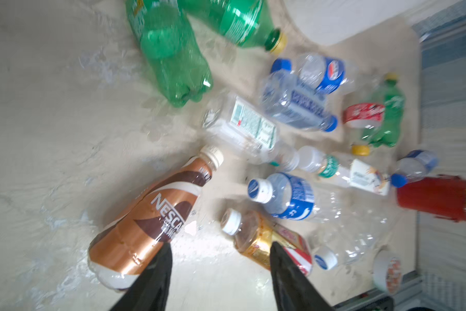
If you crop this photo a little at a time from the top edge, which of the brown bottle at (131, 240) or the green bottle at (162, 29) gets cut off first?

The green bottle.

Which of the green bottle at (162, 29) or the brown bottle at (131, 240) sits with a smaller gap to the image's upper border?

The green bottle.

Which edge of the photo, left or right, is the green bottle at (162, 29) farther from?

Right.

